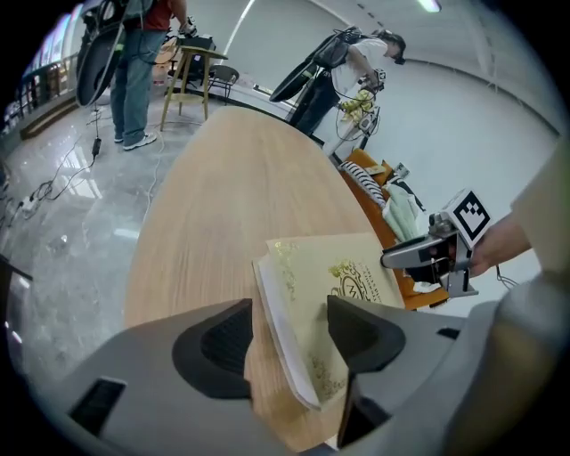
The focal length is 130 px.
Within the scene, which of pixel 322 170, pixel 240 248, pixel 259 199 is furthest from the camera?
pixel 322 170

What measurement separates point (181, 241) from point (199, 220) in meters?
0.037

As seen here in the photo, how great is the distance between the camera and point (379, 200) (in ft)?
3.642

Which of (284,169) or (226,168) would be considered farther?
(284,169)

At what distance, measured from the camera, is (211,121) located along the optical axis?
1.018ft

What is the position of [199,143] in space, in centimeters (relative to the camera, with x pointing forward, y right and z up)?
(23.1, -19.4, 19.1)

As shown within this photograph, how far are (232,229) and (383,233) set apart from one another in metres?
1.230

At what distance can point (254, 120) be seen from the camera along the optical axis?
445 millimetres

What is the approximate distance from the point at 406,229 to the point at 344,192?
85.5 cm

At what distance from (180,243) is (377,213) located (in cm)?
134.6

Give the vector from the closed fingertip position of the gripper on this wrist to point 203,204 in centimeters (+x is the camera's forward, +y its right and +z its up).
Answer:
(5.6, -12.6, 9.0)

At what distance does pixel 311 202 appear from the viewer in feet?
0.937

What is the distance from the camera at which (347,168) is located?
1.466 meters

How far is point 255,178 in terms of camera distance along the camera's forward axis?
24.5 cm

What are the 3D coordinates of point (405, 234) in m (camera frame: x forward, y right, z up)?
(0.839, 0.897, -0.028)

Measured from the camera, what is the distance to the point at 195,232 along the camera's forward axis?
0.142 m

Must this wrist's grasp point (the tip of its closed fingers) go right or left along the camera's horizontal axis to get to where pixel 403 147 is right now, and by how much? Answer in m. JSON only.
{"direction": "right", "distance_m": 1.636}

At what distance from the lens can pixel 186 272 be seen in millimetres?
115

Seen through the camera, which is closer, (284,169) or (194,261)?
(194,261)

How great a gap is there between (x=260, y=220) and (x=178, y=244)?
4.44 inches

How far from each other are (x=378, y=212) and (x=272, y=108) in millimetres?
2750

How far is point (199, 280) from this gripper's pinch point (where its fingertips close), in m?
0.099

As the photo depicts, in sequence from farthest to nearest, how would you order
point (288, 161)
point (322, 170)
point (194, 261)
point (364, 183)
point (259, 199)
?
1. point (364, 183)
2. point (322, 170)
3. point (288, 161)
4. point (259, 199)
5. point (194, 261)

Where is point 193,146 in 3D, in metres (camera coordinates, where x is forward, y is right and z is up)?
(0.219, -0.199, 0.178)

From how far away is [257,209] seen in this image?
0.677 feet

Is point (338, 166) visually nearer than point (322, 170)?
No
